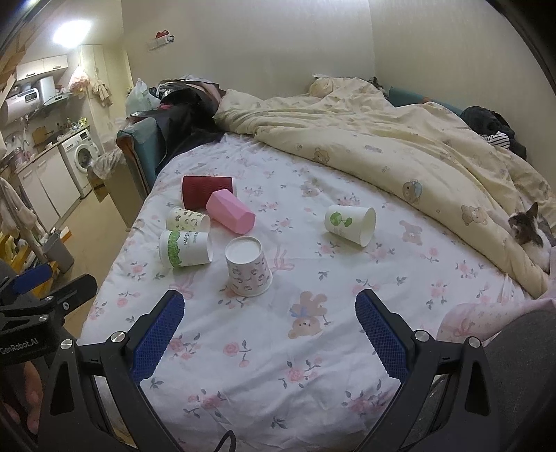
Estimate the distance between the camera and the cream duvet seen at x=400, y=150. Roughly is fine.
approximately 51 centimeters
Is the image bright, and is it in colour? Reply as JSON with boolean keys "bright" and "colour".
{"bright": true, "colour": true}
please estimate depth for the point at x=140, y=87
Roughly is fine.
approximately 86 centimeters
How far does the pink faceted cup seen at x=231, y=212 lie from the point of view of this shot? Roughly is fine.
approximately 40 centimeters
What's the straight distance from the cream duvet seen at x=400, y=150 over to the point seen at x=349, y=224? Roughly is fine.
approximately 37 centimeters
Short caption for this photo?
Paper cups on a bed
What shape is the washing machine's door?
Round
